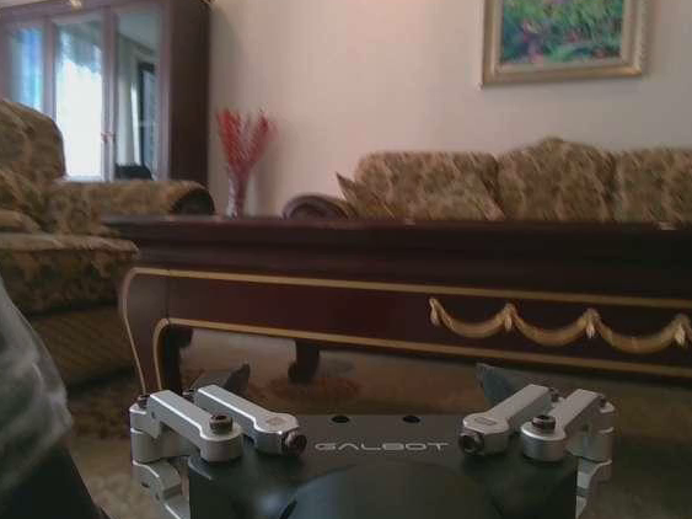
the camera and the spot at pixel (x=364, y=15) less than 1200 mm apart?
nope
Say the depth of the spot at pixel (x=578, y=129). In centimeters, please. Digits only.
257
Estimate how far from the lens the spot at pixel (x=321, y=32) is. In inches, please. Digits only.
119
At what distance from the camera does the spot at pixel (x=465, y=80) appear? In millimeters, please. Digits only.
2747
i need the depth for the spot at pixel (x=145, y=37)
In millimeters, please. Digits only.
2974
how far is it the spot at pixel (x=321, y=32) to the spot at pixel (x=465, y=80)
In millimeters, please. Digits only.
965
